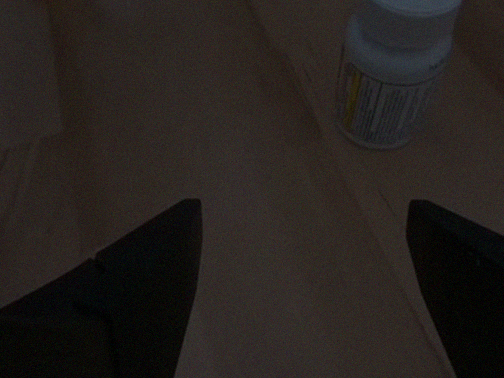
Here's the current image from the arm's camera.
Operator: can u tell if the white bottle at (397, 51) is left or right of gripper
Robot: right
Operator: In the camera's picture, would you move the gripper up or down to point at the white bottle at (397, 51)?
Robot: up
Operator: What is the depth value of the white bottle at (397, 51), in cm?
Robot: 20.3 centimetres
